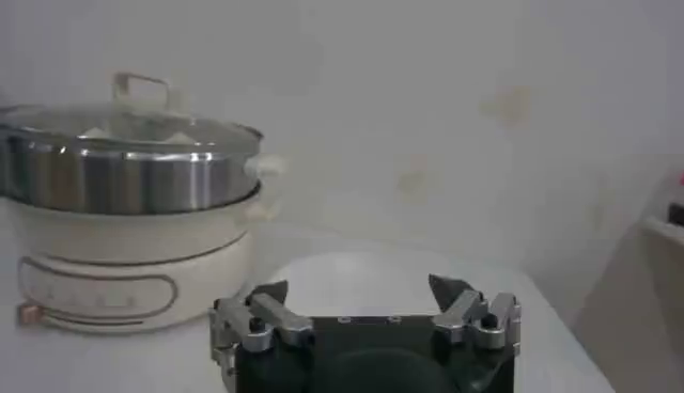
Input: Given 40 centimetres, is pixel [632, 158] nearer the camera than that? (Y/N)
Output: N
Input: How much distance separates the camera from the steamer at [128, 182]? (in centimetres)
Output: 33 centimetres
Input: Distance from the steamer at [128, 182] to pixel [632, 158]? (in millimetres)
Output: 818 millimetres
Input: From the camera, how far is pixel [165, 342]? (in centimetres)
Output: 40 centimetres
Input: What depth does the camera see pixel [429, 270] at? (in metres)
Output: 0.65 metres
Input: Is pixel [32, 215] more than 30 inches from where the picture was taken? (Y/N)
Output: N
